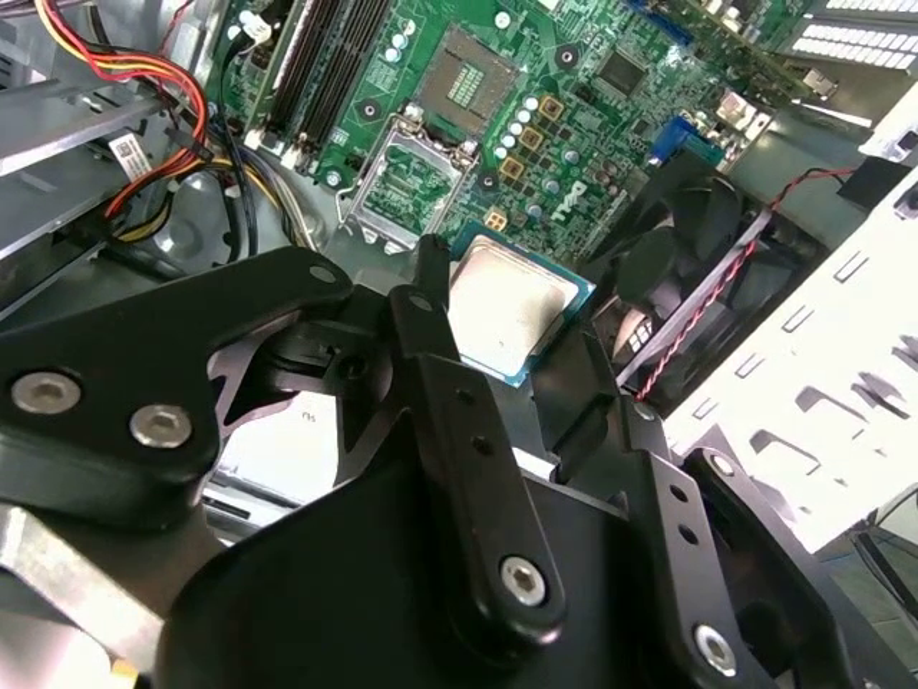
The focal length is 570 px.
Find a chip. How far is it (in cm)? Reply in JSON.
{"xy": [466, 85], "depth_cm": 29.4}
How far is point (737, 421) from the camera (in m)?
0.43
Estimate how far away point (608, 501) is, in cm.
10.1
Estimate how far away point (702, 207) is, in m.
0.23
